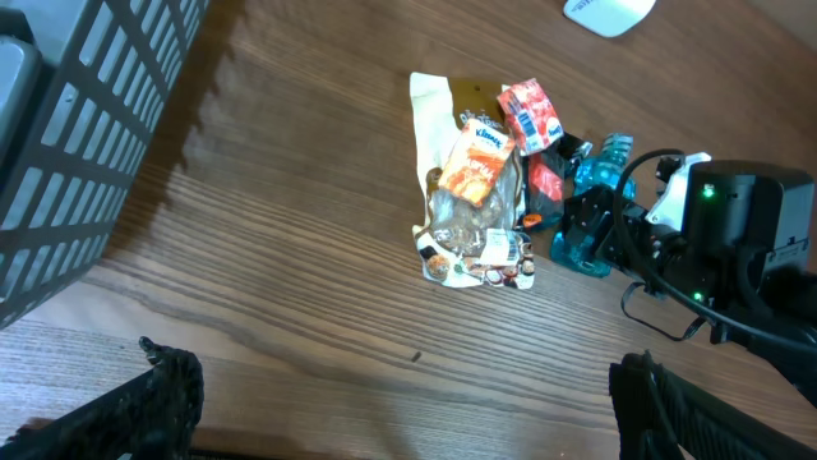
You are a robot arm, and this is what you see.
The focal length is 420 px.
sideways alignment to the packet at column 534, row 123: Right 12.9 cm
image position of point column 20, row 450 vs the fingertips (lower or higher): Lower
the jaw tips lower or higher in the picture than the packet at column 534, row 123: Lower
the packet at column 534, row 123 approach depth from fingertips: 36.6 cm
